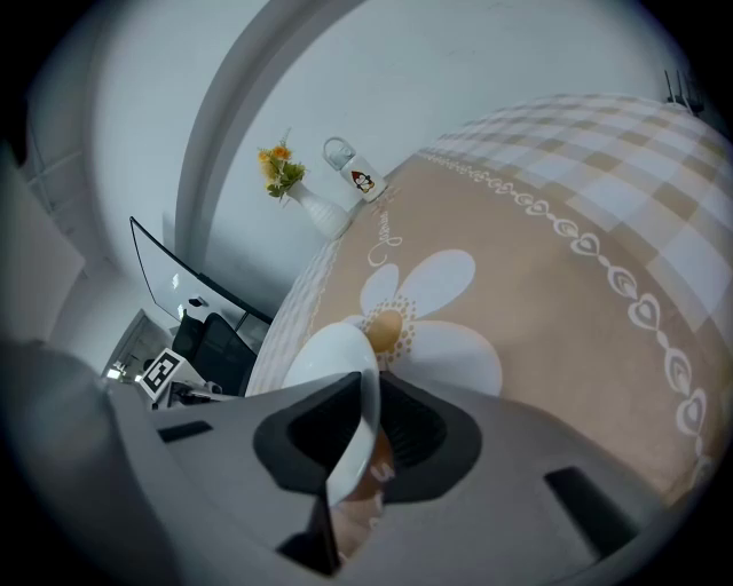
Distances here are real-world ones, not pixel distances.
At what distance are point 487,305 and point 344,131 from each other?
0.749m

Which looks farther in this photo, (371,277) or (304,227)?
(304,227)

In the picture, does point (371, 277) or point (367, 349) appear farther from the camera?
point (371, 277)

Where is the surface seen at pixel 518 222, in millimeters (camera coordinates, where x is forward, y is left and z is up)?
(104, -116, 51)

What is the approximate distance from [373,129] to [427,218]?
57.8 centimetres

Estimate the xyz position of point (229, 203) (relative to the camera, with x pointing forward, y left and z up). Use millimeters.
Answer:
(722, 743, 459)

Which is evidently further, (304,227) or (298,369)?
(304,227)

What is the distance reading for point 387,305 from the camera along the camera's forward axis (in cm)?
16.8

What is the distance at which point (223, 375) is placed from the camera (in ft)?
2.561

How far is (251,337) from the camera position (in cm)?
155.1

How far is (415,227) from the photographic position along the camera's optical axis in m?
0.217

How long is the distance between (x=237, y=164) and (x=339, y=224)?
0.660m

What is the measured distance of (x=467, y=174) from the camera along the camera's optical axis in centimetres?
19.3

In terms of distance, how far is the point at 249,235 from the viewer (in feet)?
2.828

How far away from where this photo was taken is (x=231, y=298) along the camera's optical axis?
773 millimetres

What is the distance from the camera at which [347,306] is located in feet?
0.745

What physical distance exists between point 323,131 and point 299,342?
0.735 metres
